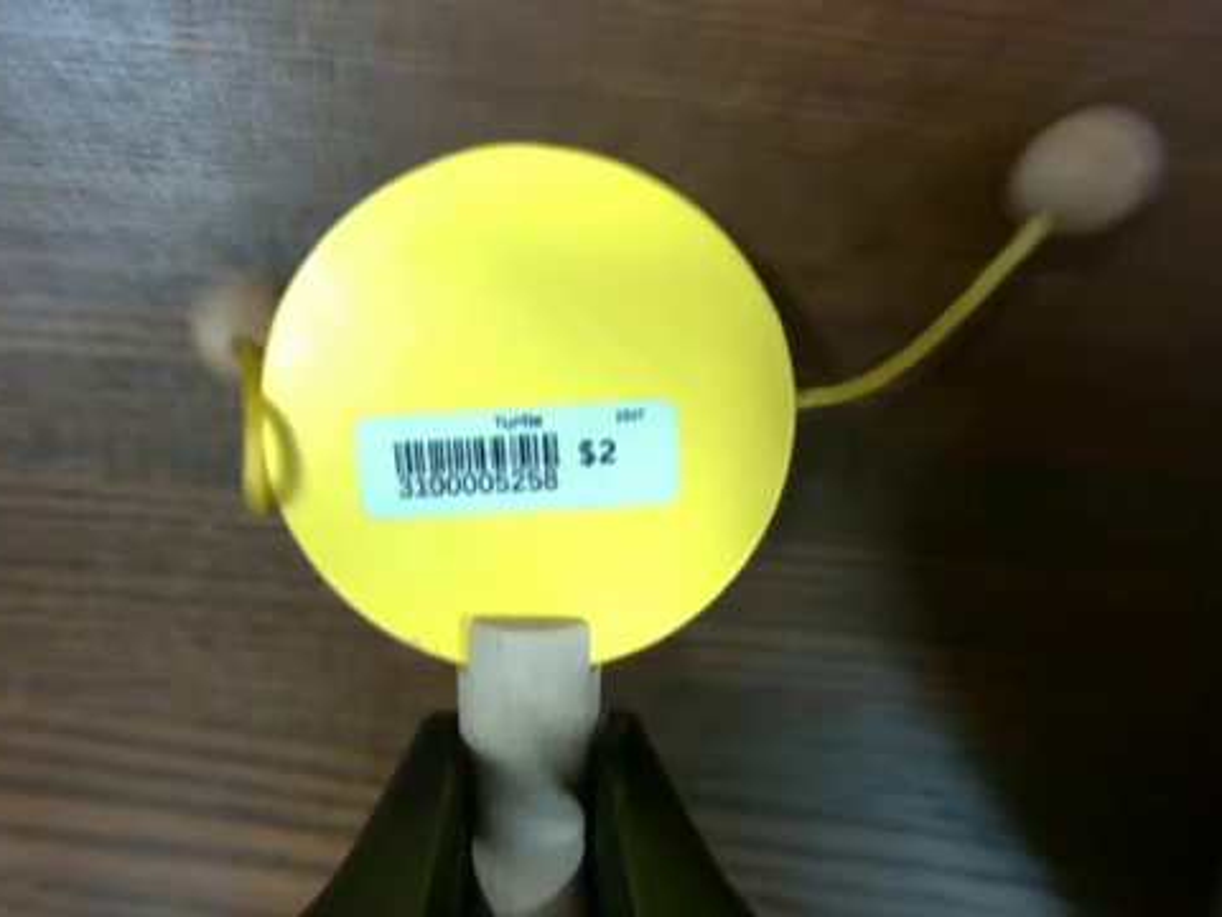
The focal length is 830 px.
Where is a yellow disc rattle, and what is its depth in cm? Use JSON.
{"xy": [523, 398], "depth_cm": 7.6}
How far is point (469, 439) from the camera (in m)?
0.076
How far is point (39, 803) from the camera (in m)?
0.116
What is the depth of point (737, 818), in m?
0.114
